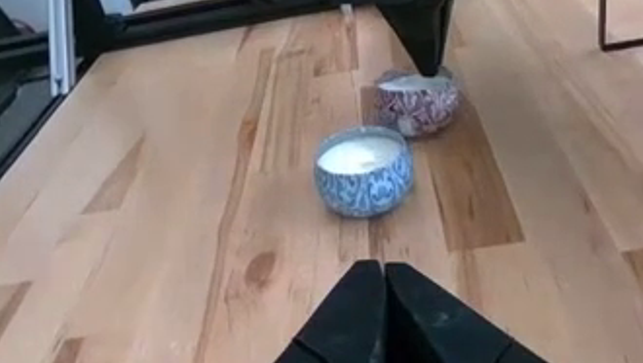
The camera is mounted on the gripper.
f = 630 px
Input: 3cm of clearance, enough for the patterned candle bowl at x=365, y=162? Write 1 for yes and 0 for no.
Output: 0
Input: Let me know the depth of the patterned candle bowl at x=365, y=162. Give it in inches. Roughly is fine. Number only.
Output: 16
